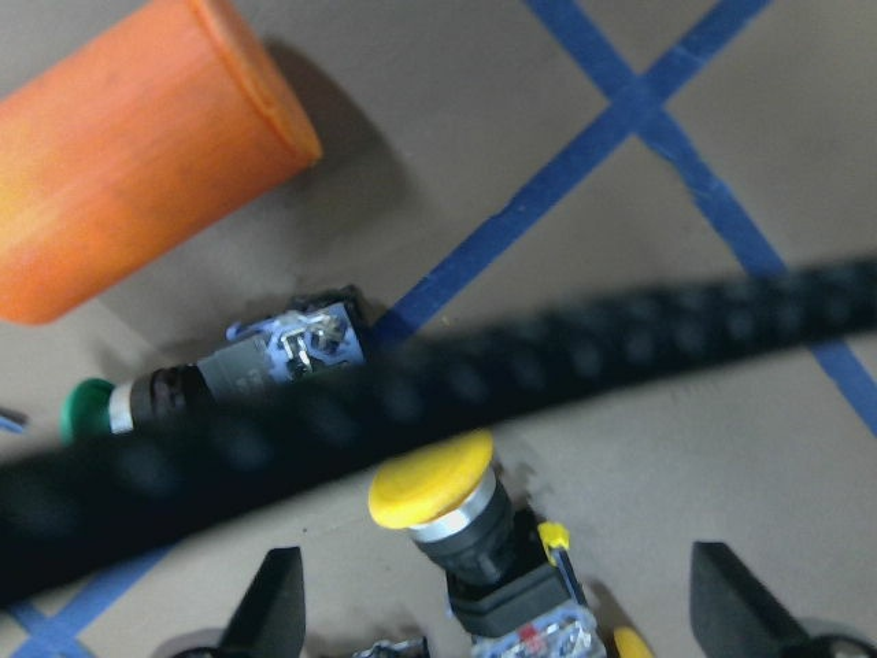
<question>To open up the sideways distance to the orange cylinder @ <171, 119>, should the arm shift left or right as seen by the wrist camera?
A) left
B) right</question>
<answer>B) right</answer>
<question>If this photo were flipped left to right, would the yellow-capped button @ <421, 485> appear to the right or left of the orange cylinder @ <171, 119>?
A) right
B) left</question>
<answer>B) left</answer>
